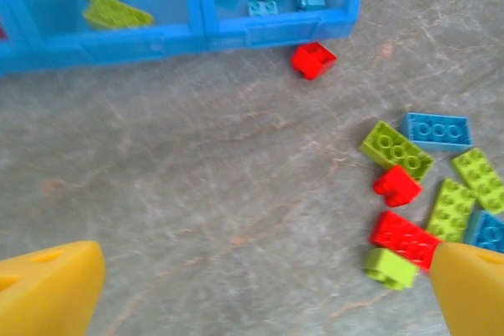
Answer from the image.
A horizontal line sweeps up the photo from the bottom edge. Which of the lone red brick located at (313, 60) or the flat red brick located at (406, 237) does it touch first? the flat red brick
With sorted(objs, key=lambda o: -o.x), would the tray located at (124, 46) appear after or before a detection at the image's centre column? after
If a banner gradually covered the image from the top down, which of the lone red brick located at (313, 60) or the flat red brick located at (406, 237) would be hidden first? the lone red brick
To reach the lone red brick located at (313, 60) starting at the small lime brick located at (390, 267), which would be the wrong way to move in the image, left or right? right
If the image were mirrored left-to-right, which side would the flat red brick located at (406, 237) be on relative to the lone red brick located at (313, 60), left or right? left
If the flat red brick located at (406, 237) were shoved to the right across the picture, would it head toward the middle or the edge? the edge
